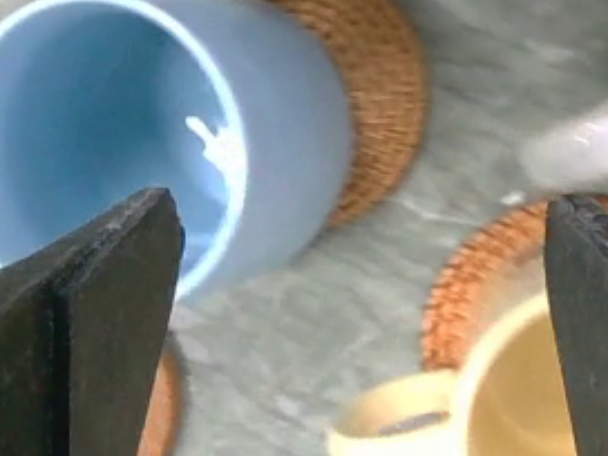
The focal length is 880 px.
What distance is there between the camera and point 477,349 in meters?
0.219

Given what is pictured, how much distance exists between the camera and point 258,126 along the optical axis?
236 mm

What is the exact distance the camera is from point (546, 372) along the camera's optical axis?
0.310 meters

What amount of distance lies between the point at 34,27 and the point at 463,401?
15.4 centimetres

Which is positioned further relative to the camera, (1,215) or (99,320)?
(1,215)

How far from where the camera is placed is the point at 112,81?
0.308 metres

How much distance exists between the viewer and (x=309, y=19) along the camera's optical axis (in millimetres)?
312

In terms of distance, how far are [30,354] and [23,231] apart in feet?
0.612

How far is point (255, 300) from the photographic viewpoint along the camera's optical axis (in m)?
0.334

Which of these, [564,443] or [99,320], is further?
[564,443]

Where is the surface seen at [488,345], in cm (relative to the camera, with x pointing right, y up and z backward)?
(4.5, -2.8, -21.7)

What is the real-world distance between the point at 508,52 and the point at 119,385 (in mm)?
220

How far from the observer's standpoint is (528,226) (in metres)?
0.305

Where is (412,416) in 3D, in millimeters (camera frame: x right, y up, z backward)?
(39, -66, -321)

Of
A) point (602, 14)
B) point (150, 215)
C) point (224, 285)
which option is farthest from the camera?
point (602, 14)

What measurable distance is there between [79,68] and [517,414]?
190mm

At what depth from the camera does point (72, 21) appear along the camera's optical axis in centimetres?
25.3

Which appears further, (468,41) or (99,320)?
(468,41)

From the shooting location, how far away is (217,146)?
32.1 cm

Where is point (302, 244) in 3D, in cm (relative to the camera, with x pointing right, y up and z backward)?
(0.0, -0.5, -30.3)

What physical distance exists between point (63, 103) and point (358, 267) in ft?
0.383

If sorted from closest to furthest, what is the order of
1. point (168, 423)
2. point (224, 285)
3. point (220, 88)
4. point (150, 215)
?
1. point (150, 215)
2. point (220, 88)
3. point (224, 285)
4. point (168, 423)

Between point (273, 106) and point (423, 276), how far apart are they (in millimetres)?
103
